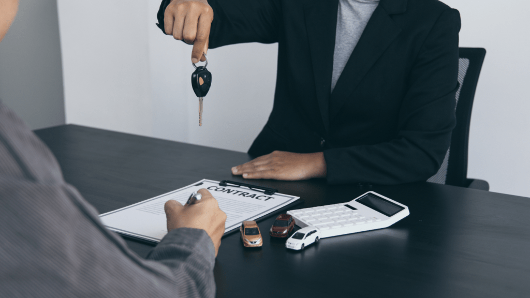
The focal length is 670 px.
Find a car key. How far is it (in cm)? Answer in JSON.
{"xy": [201, 85], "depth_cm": 108.7}
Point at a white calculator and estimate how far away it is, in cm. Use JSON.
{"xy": [352, 214], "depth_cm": 96.2}
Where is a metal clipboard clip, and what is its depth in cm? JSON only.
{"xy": [249, 186], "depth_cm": 109.5}
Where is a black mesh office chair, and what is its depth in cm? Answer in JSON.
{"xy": [463, 121], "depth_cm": 141.2}
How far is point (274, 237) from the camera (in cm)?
90.9
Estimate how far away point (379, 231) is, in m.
0.940
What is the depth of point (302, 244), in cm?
87.6
